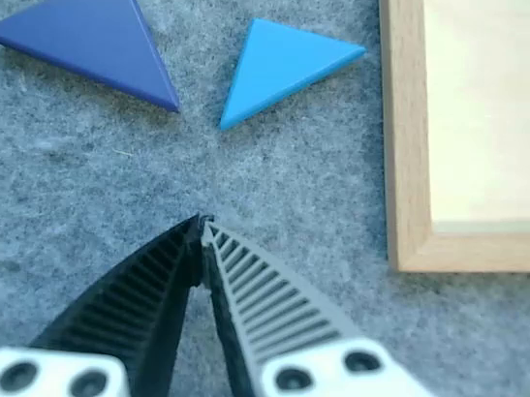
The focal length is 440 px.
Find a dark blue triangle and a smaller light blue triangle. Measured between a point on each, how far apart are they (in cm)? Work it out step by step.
Dark blue triangle: pixel (90, 35), depth ≈ 13.0 cm
Smaller light blue triangle: pixel (276, 66), depth ≈ 12.6 cm
Difference in the image plane ≈ 5.6 cm
Depth difference = 13.0 − 12.6 = 0.4 cm
Straight-line distance = √(difference in the image plane² + depth difference²) = √(5.6² + 0.4²) = 5.6 cm
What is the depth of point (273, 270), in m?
0.099
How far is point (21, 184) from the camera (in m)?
0.138
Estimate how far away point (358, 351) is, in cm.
7.4
